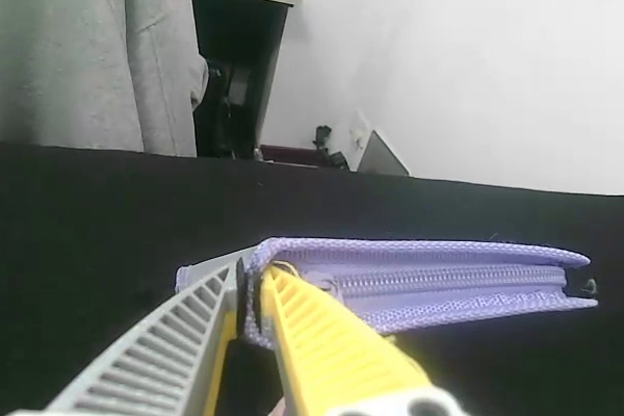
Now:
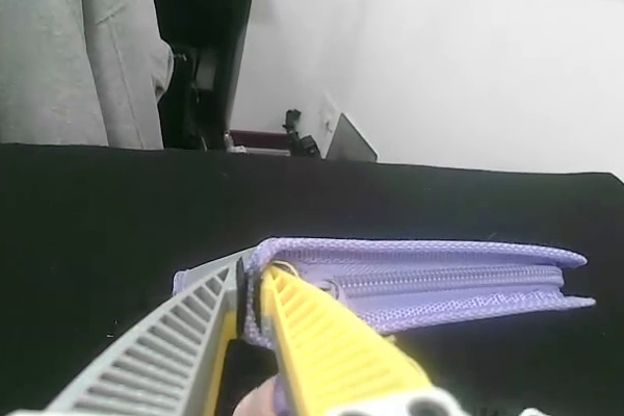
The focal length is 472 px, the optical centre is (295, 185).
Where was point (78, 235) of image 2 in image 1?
[113, 239]
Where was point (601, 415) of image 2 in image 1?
out of view
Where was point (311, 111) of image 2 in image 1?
[342, 128]
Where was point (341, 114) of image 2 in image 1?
[373, 131]
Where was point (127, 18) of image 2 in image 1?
[167, 27]
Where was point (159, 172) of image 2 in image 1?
[194, 179]
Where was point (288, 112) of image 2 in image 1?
[318, 128]
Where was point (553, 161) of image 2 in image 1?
[598, 184]
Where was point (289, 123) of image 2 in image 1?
[319, 139]
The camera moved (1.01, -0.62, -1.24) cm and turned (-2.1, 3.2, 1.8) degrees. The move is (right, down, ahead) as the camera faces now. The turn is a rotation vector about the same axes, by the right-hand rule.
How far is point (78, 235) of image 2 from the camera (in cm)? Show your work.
Same point in image 1: (113, 239)
Lens distortion: small
Corrected for the turn = (113, 239) rotated by (2.1, -3.2, -1.8) degrees = (84, 229)
Shift in x = 84 - 78 = 6 px, too small to triangulate
Depth ≈ 37.7 cm
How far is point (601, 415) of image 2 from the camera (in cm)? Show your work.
Same point in image 1: out of view, so can't triangulate
Depth ≈ 34.6 cm
